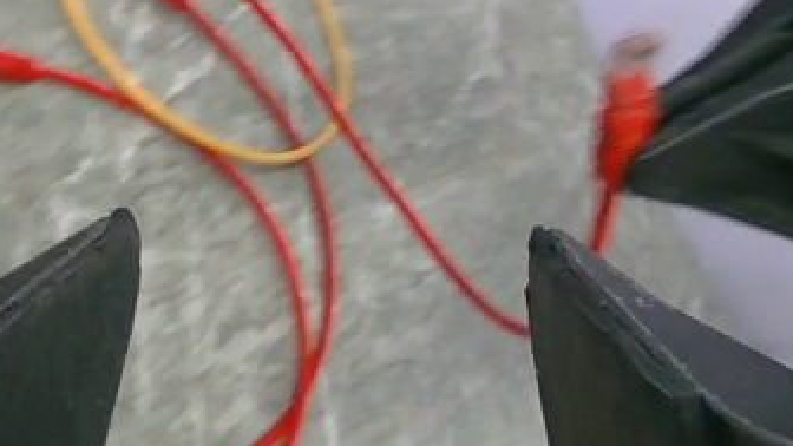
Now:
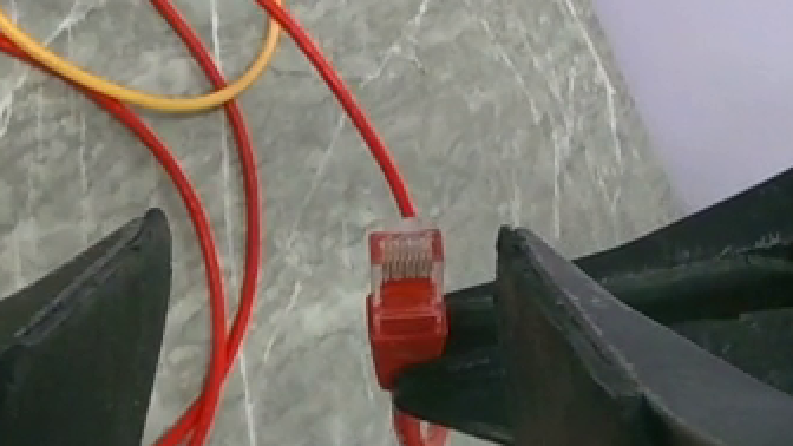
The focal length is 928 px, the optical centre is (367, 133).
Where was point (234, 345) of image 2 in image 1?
[317, 365]
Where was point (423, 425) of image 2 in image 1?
moved
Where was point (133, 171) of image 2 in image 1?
[229, 213]
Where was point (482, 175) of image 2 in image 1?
[523, 234]
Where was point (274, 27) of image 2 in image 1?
[342, 98]
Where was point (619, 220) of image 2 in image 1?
[648, 282]
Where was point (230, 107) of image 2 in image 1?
[307, 163]
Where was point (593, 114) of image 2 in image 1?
hidden
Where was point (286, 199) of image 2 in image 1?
[355, 244]
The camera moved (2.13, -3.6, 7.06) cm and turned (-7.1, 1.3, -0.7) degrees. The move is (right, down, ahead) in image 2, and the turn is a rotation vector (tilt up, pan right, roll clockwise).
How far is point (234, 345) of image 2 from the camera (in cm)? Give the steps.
Same point in image 1: (317, 365)
Lens distortion: small
Corrected for the turn = (317, 365) rotated by (7.1, -1.3, 0.7) degrees = (295, 245)
Shift in y = 245 - 345 = -100 px
Pixels from centre = 245 - 133 = 112 px
Depth = (focal length · move down - pixels from centre · move ahead) / shift = (928 · (-3.6) - 112 · 7.06) / (-100) = (-3340.8 - 790.72) / (-100) = -4131.52 / (-100) = 41.3 cm
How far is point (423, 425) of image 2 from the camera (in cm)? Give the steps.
Same point in image 1: it moved, so can't triangulate
Depth ≈ 20.0 cm
